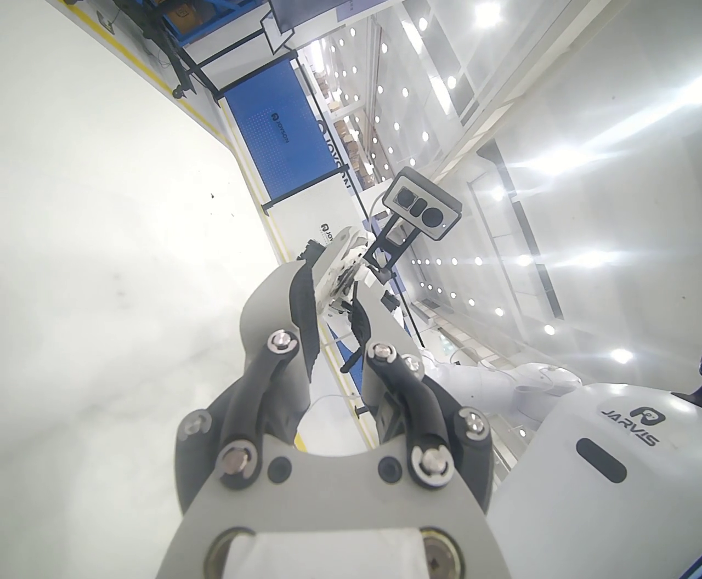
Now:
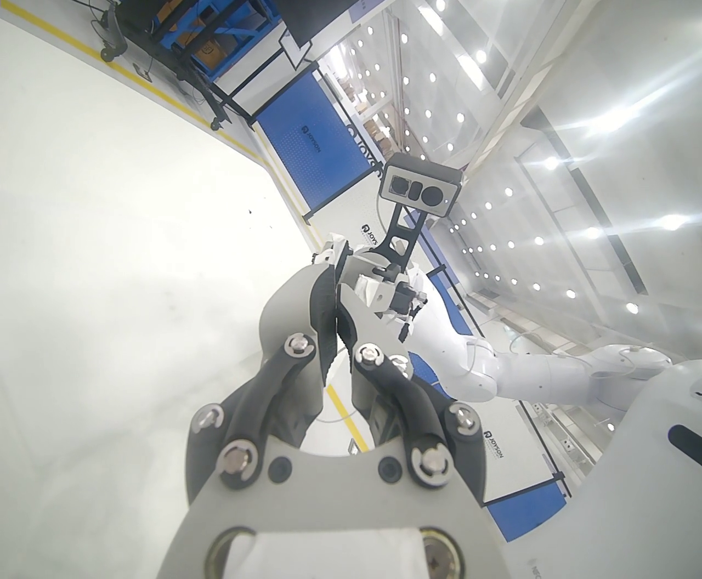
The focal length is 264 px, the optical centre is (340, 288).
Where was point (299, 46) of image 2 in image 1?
[281, 31]
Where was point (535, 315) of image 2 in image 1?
[468, 327]
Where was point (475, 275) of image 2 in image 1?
[420, 285]
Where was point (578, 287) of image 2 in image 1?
[506, 306]
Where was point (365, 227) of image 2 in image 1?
[324, 226]
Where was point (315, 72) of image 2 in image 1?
[292, 61]
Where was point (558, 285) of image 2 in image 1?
[490, 302]
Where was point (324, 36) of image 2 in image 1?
[308, 28]
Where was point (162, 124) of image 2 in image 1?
[126, 86]
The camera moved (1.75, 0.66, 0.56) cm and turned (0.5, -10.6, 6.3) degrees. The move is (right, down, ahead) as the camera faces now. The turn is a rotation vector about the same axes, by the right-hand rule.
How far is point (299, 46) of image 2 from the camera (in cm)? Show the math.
Same point in image 1: (281, 31)
Lens distortion: too large to triangulate
Estimated depth ≈ 223.9 cm
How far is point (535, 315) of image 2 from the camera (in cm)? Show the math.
Same point in image 1: (468, 327)
Lens distortion: small
With the camera's turn undone = (468, 327) rotated by (-0.5, 10.6, -6.3) degrees = (540, 315)
Disparity in x = 540 - 535 = 5 px, too small to triangulate
Estimated depth ≈ 638.7 cm
